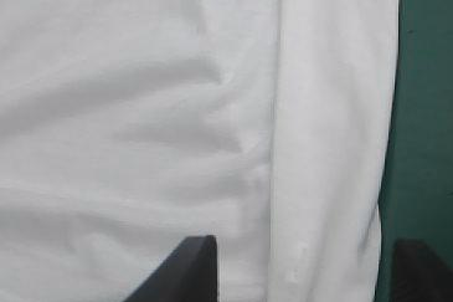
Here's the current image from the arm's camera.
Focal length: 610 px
[request] From the wrist camera view, how far is the cloth seen at (150, 37) from the fingertips? Tell me briefly.
[reply] 0.270 metres away.
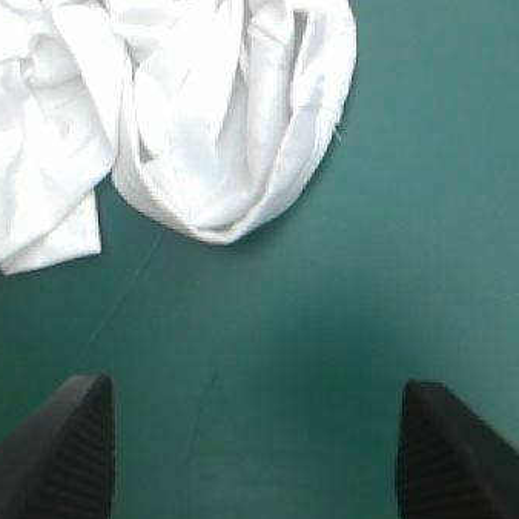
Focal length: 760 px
[request] From the wrist camera view, how far is the cloth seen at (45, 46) from the fingertips? Tell me briefly.
[reply] 0.199 metres away.
